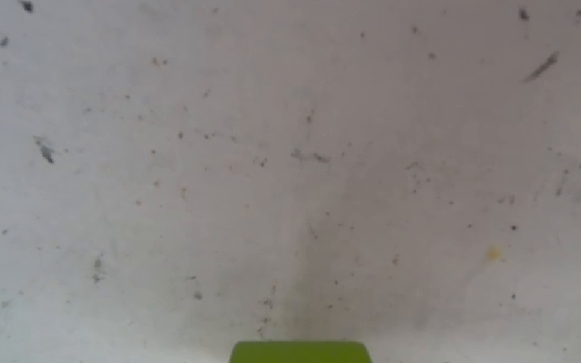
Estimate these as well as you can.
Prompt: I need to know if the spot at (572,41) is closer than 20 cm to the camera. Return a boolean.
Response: True

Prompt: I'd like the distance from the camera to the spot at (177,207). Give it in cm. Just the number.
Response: 11.0

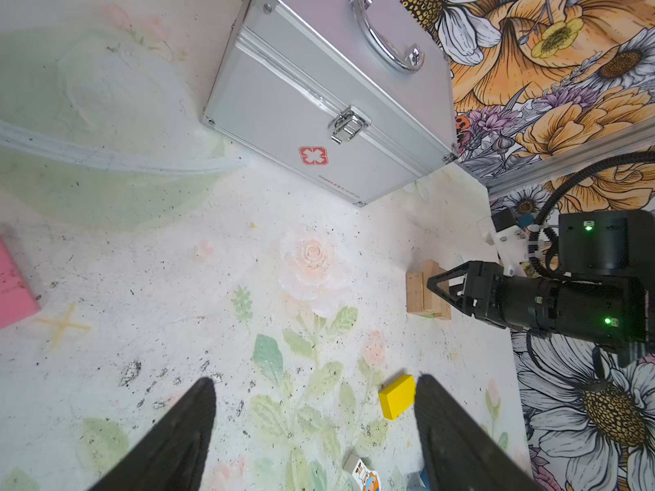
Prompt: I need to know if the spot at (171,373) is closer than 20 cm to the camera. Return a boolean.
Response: False

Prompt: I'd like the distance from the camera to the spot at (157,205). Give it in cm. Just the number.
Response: 25.9

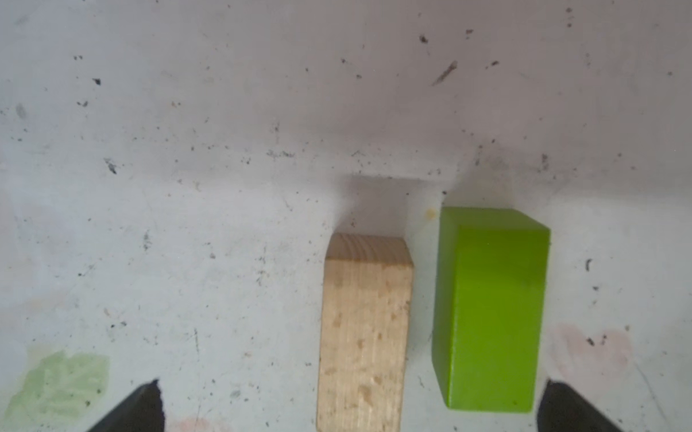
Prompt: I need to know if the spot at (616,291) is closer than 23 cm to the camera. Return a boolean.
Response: True

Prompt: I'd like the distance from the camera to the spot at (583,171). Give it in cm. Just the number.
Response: 14.5

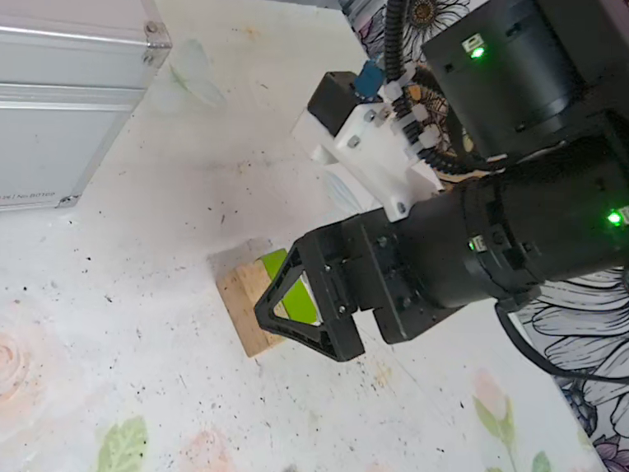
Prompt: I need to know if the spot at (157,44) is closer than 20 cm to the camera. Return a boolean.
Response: False

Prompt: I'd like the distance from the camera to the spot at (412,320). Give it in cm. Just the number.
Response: 30.9

